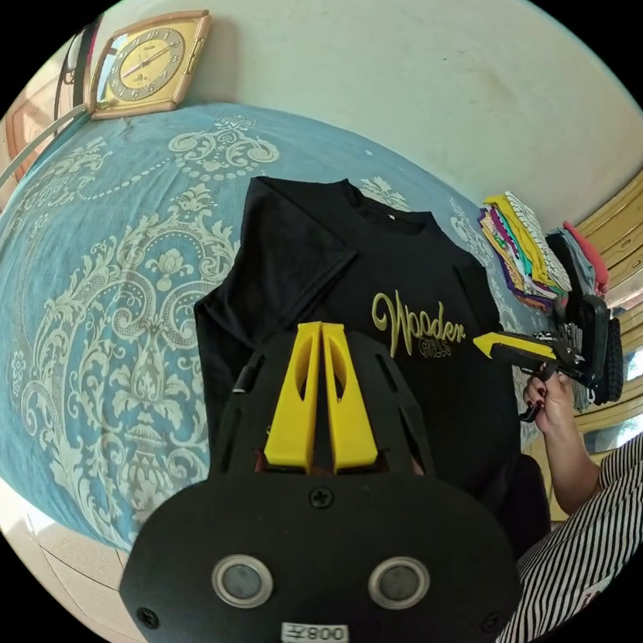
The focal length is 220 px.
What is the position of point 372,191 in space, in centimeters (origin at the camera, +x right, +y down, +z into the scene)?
(16.5, -42.5, 63.5)

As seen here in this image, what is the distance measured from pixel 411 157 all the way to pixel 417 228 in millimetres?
664

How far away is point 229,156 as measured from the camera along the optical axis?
48.2 cm

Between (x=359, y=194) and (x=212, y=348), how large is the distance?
56.7cm

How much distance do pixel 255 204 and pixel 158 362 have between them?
352 mm

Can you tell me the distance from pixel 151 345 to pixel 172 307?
0.068m

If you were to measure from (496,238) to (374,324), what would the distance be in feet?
3.427

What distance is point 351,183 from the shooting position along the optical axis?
2.004 feet

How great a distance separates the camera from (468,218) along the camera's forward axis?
3.090 feet

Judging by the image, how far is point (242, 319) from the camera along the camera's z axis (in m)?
0.322

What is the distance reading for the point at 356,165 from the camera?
2.213 ft

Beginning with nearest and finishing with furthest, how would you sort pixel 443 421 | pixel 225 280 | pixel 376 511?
1. pixel 376 511
2. pixel 225 280
3. pixel 443 421

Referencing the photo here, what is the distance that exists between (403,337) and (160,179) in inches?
26.91

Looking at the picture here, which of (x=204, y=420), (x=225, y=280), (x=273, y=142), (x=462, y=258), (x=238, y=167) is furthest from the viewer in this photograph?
(x=462, y=258)

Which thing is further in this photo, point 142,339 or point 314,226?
point 314,226

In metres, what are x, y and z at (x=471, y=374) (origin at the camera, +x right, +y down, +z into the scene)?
(0.393, 0.134, 0.481)

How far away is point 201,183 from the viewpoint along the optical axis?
0.414m

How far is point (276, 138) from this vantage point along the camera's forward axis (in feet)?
1.917

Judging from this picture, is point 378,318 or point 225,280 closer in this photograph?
point 225,280

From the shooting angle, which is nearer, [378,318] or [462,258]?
[378,318]

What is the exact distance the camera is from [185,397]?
260 mm

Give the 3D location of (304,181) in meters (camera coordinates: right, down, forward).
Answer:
(-0.047, -0.385, 0.533)

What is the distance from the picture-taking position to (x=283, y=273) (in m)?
0.387
